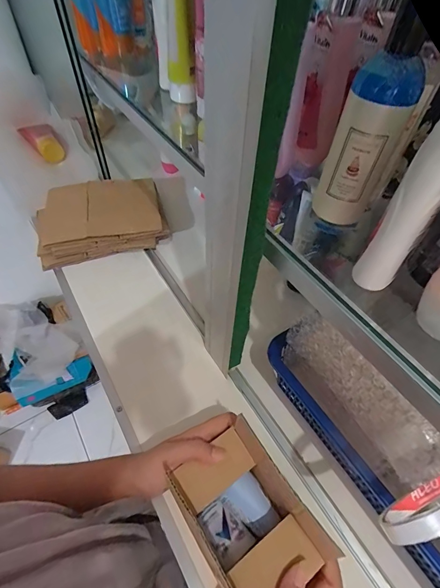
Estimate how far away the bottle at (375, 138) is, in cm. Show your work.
Edges: (402, 55), (320, 219)
True size ≈ 12.5 cm
Size in pixels = √((402 − 320)² + (219 − 55)²) = 183 px
Focal length ≈ 310 px
Depth = focal length × true size / size in pixels = 310 × 12.5 / 183 = 21.2 cm
